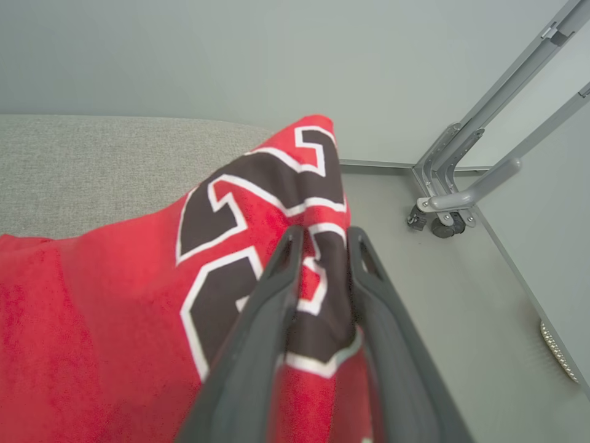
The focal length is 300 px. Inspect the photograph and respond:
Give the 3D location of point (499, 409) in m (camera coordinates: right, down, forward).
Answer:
(0.434, 0.401, 0.582)

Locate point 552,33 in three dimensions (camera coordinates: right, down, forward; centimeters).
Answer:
(52.3, -38.5, 53.5)

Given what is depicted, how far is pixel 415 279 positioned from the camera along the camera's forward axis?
0.689 meters

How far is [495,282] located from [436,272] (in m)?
0.196

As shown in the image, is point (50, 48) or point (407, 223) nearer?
point (50, 48)

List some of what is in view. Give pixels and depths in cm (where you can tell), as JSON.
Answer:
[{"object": "floor", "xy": [464, 289], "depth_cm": 71.1}, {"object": "jersey", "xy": [88, 296]}]

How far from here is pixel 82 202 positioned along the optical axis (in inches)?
8.39

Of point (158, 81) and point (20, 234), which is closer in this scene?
point (20, 234)

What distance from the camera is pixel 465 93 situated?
662 millimetres

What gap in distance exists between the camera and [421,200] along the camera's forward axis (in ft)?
2.510

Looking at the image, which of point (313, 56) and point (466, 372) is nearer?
point (313, 56)

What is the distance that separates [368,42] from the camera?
51.8 cm

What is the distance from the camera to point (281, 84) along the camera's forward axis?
1.837 feet

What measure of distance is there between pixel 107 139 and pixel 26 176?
6.2cm

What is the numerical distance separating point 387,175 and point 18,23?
0.776 meters

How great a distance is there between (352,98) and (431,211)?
14.10 inches

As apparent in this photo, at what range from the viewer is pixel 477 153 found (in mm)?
844

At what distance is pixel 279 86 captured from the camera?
0.563 metres
